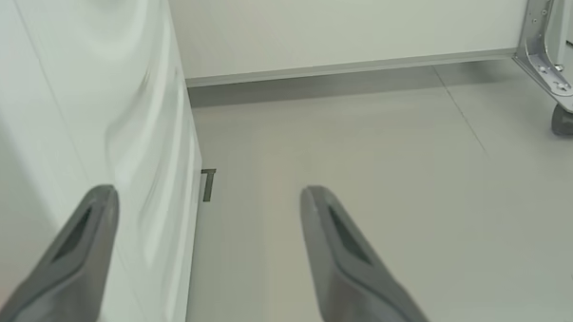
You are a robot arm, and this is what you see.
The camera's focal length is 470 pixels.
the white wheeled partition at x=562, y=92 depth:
71.3 cm
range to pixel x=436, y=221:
60.6 cm
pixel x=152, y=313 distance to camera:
36.3 cm
